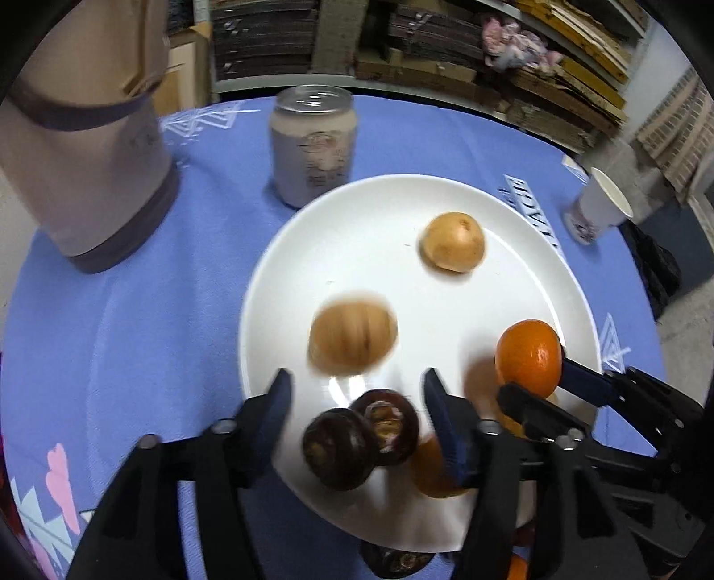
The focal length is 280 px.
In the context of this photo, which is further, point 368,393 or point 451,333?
point 451,333

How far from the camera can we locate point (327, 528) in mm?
121

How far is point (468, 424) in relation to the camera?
79mm

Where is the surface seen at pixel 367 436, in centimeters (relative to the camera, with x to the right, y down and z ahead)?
(0.4, 5.7, 11.0)

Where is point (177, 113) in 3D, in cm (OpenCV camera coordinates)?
(-25.9, -27.2, 25.8)

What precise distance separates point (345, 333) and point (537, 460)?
0.327ft

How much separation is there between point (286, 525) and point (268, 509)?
0.047ft

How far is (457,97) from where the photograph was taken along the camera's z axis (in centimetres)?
86.0

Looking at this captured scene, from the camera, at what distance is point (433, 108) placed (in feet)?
1.082

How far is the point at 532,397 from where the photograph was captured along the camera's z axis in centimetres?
10.4

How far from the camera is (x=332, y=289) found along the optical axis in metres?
0.178

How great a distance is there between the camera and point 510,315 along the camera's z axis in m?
0.192

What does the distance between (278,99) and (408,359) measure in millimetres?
196

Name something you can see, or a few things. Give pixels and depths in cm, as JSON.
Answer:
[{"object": "tan pear", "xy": [353, 338], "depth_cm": 13.1}]

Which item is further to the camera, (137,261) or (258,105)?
(258,105)

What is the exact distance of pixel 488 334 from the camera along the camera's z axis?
7.20 inches

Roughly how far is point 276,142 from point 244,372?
14.9 centimetres

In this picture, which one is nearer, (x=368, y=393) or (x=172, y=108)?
(x=368, y=393)
